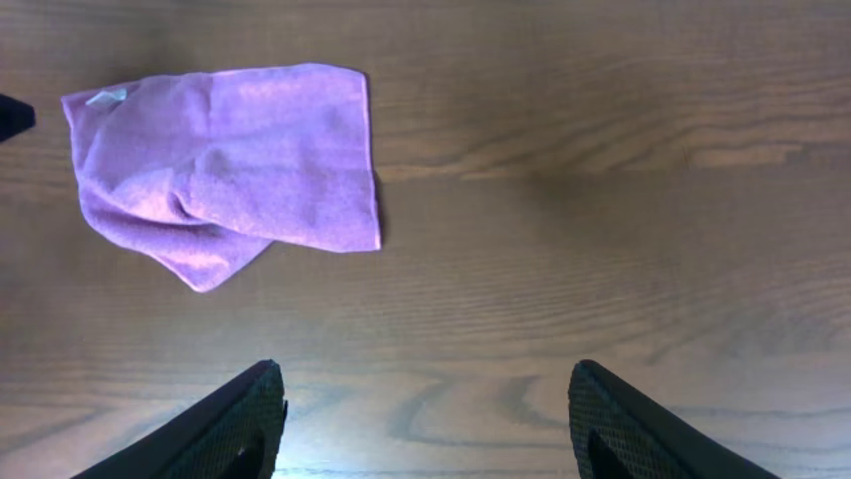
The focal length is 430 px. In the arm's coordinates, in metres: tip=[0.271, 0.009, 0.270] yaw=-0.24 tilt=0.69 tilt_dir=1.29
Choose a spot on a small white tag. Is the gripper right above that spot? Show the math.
Small white tag: pixel (113, 97)
Going straight down, the gripper lands at: (412, 363)
Gap right in the picture ≈ -0.280 m
Gap up in the picture ≈ 0.235 m
Picture right, in the arm's axes = (cos(yaw), sin(yaw)) = (cos(-0.24), sin(-0.24)) = (0.971, -0.238)
Picture up, in the arm's axes = (-sin(yaw), cos(yaw)) = (0.238, 0.971)
Move = gap right × picture right + gap up × picture up = -0.280 × (0.971, -0.238) + 0.235 × (0.238, 0.971) = (-0.216, 0.295) m
Goal = tip + move = (0.271, 0.009) + (-0.216, 0.295) = (0.055, 0.304) m
Length of the move = √((-0.216)² + 0.295²) = 0.366 m
Lined up (within 0.02 m)? 0.366 ≥ 0.02, so no
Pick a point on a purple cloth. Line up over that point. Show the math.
Purple cloth: pixel (222, 168)
Going straight down, the gripper lands at: (412, 363)
Gap right in the picture ≈ -0.158 m
Gap up in the picture ≈ 0.155 m
Picture right, in the arm's axes = (cos(yaw), sin(yaw)) = (cos(-0.24), sin(-0.24)) = (0.971, -0.238)
Picture up, in the arm's axes = (-sin(yaw), cos(yaw)) = (0.238, 0.971)
Move = gap right × picture right + gap up × picture up = -0.158 × (0.971, -0.238) + 0.155 × (0.238, 0.971) = (-0.117, 0.188) m
Goal = tip + move = (0.271, 0.009) + (-0.117, 0.188) = (0.154, 0.197) m
Length of the move = √((-0.117)² + 0.188²) = 0.221 m
Lined up before the move (within 0.02 m)? 0.221 ≥ 0.02, so no
